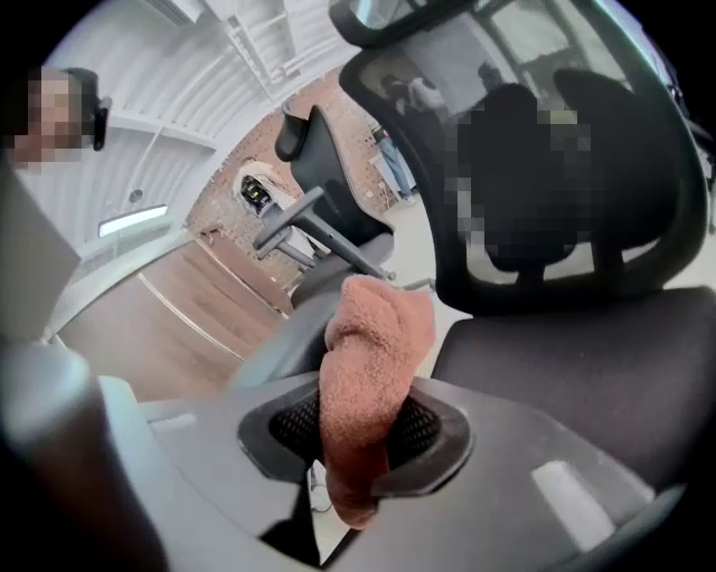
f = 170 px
| the surface at (376,207) to the salmon-pink cloth at (369,359) straight line | 2.900 metres |
| depth to the surface at (368,371) | 0.065 metres |
| the surface at (487,284) depth value | 0.215 metres |
